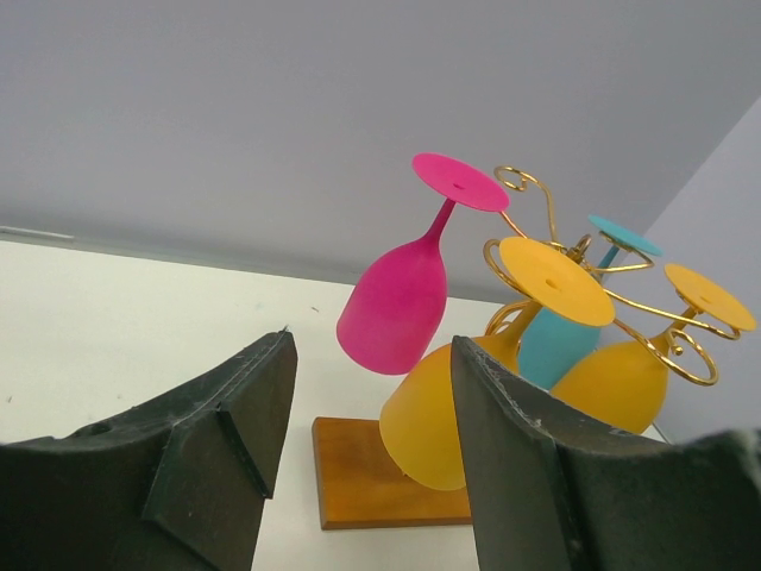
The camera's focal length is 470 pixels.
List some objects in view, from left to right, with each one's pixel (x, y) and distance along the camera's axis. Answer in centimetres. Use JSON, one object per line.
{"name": "brown wooden block", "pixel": [359, 485], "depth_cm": 48.4}
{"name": "pink wine glass", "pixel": [395, 309], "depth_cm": 36.5}
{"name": "yellow wine glass", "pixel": [417, 424], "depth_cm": 31.3}
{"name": "yellow wine glass", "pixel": [623, 386], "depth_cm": 39.0}

